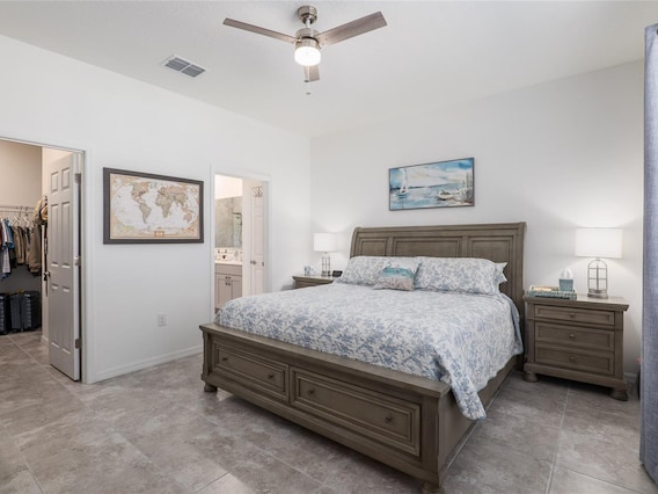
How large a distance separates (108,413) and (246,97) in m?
3.21

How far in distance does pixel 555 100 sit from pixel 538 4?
1446mm

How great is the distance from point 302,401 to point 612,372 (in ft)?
8.20

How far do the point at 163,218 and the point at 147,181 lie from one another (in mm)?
398

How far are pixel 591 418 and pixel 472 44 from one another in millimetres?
2927

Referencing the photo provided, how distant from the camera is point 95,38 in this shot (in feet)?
9.28

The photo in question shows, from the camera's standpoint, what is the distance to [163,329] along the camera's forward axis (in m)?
3.84

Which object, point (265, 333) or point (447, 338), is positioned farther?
point (265, 333)

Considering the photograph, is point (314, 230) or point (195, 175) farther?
point (314, 230)

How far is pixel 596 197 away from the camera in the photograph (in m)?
3.42

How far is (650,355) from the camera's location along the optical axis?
1965 mm

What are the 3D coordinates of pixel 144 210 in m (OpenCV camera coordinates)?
(-1.84, -0.36, 3.65)

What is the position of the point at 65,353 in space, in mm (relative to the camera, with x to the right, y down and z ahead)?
(-2479, 997, 3446)

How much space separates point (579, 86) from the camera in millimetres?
3489

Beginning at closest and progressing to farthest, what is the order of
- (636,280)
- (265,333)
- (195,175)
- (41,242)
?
(265,333), (636,280), (195,175), (41,242)

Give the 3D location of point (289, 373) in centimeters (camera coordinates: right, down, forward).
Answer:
(-27, 86, 248)

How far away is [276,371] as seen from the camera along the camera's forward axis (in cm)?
256

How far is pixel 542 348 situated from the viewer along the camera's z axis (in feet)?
10.7

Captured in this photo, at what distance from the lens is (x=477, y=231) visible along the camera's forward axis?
397 cm

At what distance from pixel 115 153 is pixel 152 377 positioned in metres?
2.11

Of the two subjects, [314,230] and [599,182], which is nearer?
[599,182]

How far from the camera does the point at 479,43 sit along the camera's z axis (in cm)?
290

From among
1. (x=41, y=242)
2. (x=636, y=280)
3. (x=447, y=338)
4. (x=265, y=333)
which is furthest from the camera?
(x=41, y=242)
